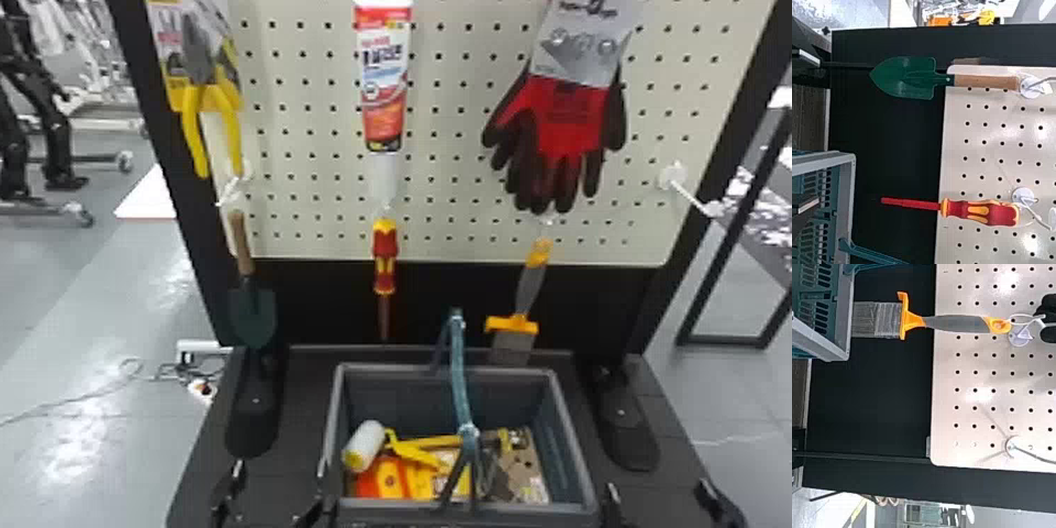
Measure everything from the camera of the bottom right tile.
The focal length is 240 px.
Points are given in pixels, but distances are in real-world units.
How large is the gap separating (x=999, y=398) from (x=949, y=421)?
88 mm

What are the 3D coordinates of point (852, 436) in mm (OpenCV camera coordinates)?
(-142, 79, 459)

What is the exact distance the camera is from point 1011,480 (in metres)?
0.40

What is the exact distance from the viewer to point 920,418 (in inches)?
17.73

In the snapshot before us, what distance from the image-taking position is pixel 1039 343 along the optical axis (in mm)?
401

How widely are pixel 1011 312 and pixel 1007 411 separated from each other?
0.514 ft

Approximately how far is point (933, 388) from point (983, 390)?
0.08 meters

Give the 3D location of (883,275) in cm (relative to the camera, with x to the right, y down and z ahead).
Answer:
(-8.6, -25.5, 49.6)

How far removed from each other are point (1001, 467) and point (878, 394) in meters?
0.25

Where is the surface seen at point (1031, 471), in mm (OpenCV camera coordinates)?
(168, 119, 392)

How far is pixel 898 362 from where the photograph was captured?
0.46 meters

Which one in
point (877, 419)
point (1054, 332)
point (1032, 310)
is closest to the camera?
point (1054, 332)

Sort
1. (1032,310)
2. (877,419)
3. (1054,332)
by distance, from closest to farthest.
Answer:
(1054,332)
(1032,310)
(877,419)

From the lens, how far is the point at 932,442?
15.56 inches

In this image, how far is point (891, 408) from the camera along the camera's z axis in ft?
1.50

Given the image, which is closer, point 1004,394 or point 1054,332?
point 1054,332

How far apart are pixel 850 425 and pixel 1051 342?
1.180ft

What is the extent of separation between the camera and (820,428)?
47.4 centimetres

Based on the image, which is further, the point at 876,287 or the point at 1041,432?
the point at 876,287

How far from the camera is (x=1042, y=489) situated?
399 millimetres

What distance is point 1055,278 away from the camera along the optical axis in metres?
0.39

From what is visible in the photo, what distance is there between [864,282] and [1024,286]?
0.32 m

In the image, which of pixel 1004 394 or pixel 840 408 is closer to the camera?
pixel 1004 394
